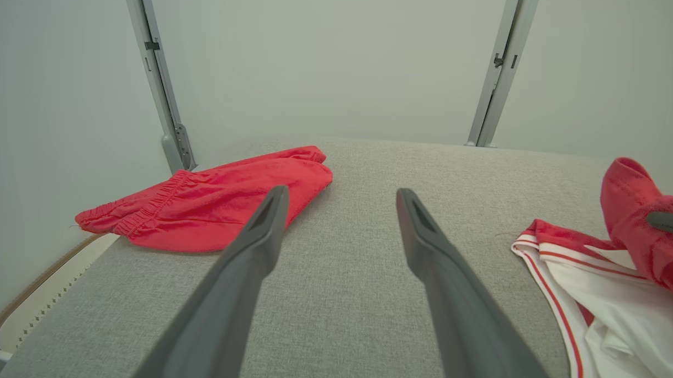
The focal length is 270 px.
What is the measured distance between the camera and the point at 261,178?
0.998 ft

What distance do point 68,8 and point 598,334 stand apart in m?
0.90

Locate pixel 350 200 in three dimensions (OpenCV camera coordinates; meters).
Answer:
(0.018, 0.014, 0.332)

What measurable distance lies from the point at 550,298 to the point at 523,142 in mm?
764

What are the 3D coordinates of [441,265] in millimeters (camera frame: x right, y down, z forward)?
(29, 21, 76)

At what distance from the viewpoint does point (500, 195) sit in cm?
34.4

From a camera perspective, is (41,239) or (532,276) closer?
(532,276)

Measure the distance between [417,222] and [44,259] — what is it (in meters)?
0.70

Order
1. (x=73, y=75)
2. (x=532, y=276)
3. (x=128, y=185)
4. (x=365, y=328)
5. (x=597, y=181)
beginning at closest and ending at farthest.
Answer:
(x=365, y=328) < (x=532, y=276) < (x=597, y=181) < (x=73, y=75) < (x=128, y=185)

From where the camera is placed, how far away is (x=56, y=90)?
0.47 meters

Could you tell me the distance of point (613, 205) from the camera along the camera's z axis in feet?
0.70

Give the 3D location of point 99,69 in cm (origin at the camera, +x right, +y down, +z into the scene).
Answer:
(-52.1, -26.3, 55.9)

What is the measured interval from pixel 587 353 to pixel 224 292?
267 millimetres

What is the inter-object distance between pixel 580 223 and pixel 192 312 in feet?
1.30

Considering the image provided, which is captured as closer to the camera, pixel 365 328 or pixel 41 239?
pixel 365 328

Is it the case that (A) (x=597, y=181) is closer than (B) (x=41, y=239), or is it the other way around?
(A) (x=597, y=181)

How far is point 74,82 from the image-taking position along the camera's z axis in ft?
1.66

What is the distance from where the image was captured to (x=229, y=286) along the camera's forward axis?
0.07 meters

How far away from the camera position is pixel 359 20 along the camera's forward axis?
2.313 feet

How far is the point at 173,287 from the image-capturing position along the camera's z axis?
0.772 ft

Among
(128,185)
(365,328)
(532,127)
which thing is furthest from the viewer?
(532,127)

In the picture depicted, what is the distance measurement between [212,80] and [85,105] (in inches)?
14.14

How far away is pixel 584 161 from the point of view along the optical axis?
456mm
